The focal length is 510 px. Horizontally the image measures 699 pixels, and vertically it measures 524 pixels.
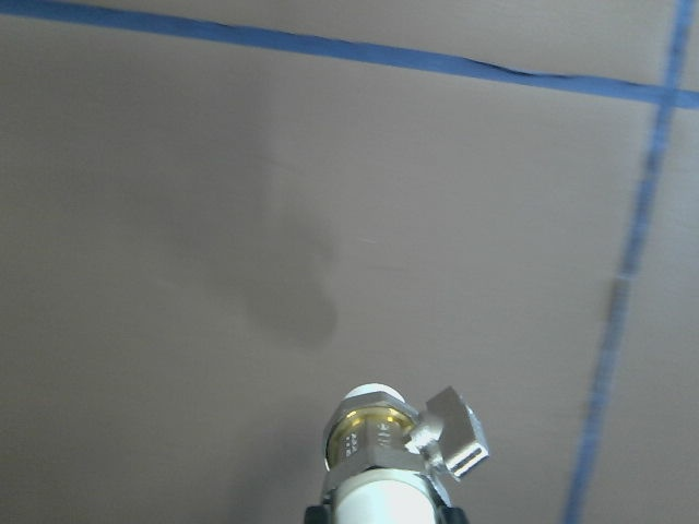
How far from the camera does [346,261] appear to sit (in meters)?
0.287

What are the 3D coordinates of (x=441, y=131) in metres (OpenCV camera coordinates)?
(0.051, -0.074, 0.282)

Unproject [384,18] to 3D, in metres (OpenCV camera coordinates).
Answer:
(0.019, -0.132, 0.271)

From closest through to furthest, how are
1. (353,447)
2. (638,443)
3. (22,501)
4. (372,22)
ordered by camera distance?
(353,447) → (372,22) → (22,501) → (638,443)

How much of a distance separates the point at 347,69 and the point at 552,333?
0.629 feet

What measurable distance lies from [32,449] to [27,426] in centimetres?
1.4

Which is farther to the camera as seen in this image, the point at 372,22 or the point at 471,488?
the point at 471,488

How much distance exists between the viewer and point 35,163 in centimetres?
26.8

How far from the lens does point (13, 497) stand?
0.291 meters

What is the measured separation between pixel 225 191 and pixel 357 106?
86 mm

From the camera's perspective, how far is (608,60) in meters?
0.283

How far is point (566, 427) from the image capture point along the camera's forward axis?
12.20 inches

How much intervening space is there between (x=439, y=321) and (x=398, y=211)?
0.069 meters

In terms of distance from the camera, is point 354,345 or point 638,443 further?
point 638,443

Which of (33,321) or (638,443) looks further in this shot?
(638,443)

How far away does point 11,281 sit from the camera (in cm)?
27.5

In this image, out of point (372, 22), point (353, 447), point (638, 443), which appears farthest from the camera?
point (638, 443)

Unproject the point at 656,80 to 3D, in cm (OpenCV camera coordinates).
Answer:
(17.4, -10.5, 28.6)

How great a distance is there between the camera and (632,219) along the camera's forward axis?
0.296 m

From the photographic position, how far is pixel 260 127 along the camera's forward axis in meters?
0.274

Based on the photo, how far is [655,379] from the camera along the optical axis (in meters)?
0.310

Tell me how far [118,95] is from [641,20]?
0.288 m

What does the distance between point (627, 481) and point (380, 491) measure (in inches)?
9.35
